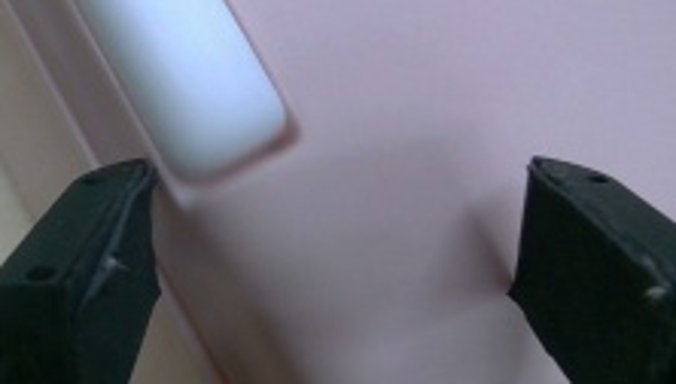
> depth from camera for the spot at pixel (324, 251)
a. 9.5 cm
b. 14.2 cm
a
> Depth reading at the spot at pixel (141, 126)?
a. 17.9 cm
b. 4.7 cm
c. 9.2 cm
c
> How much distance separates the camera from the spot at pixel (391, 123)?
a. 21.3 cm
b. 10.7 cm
b
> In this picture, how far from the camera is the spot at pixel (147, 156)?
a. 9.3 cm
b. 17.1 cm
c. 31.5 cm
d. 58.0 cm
a
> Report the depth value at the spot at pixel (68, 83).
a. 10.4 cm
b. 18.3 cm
a
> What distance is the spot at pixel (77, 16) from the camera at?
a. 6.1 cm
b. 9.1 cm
b
